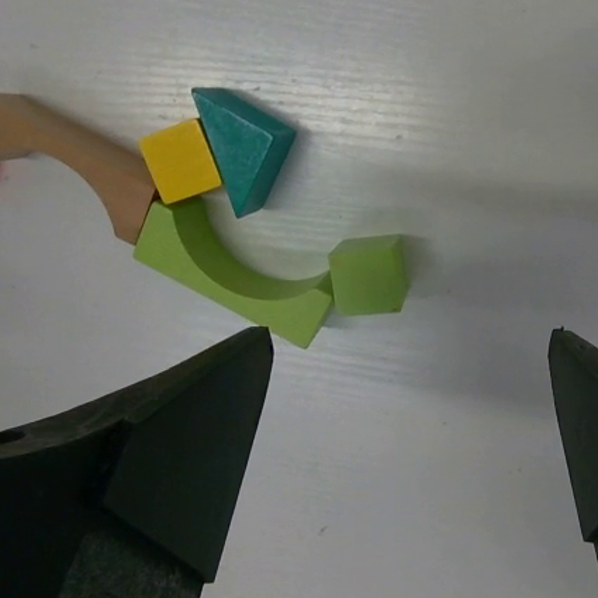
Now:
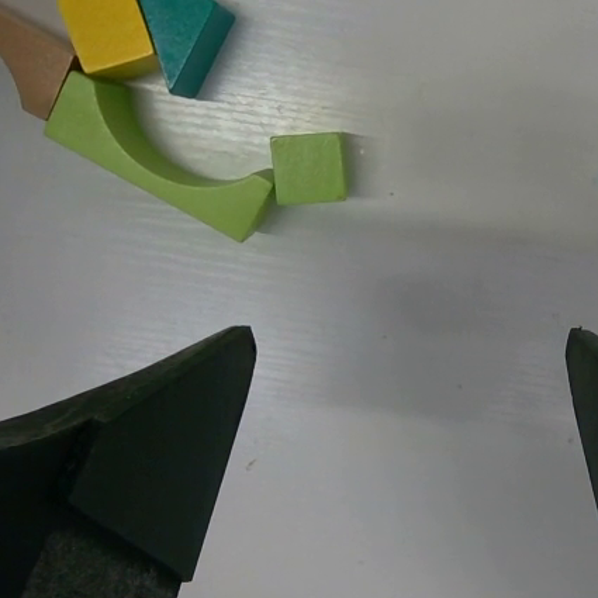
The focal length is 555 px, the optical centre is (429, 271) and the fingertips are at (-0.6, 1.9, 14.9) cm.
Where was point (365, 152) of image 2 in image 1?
[424, 252]
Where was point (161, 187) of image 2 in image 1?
[234, 302]
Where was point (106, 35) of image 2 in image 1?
[180, 171]
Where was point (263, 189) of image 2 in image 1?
[324, 299]
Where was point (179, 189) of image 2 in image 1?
[249, 302]
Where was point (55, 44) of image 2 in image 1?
[139, 179]
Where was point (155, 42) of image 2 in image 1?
[222, 175]
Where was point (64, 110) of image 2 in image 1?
[148, 236]
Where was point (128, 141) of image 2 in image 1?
[205, 261]
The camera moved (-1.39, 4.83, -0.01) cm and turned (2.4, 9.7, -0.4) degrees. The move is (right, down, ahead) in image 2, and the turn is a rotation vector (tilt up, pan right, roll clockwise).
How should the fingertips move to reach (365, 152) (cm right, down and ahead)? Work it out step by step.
Same point in image 1: (424, 252)
Lens distortion: small
Without the rotation = (424, 252) rotated by (-2.4, -9.7, 0.4) degrees = (329, 275)
Shift in y = 275 - 152 = 123 px
Pixels from centre = 275 - 271 = 4 px
Depth = (focal length * move down - pixels from centre * move ahead) / shift = (555 * 4.83 - 4 * (-0.01)) / 123 = (2680.65 - (-0.04)) / 123 = 2680.69 / 123 = 21.8 cm
Right of the camera = (x - centre x) * depth / focal length = (365 - 429) * 21.8 / 555 = -2.5 cm
Down from the camera = (y - centre y) * depth / focal length = (152 - 271) * 21.8 / 555 = -4.7 cm
Offset = (right, down, depth) - fingertips = (-2.5, -4.7, 21.8) - (-0.6, 1.9, 14.9) = (-1.9, -6.6, 6.9) cm
Between the fingers? no
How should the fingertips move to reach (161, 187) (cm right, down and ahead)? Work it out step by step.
Same point in image 1: (234, 302)
Lens distortion: small
Without the rotation = (234, 302) rotated by (-2.4, -9.7, 0.4) degrees = (119, 327)
Shift in y = 327 - 187 = 140 px
Pixels from centre = 327 - 271 = 56 px
Depth = (focal length * move down - pixels from centre * move ahead) / shift = (555 * 4.83 - 56 * (-0.01)) / 140 = (2680.65 - (-0.56)) / 140 = 2681.21 / 140 = 19.2 cm
Right of the camera = (x - centre x) * depth / focal length = (161 - 429) * 19.2 / 555 = -9.3 cm
Down from the camera = (y - centre y) * depth / focal length = (187 - 271) * 19.2 / 555 = -2.9 cm
Offset = (right, down, depth) - fingertips = (-9.3, -2.9, 19.2) - (-0.6, 1.9, 14.9) = (-8.7, -4.8, 4.3) cm
Between the fingers? no
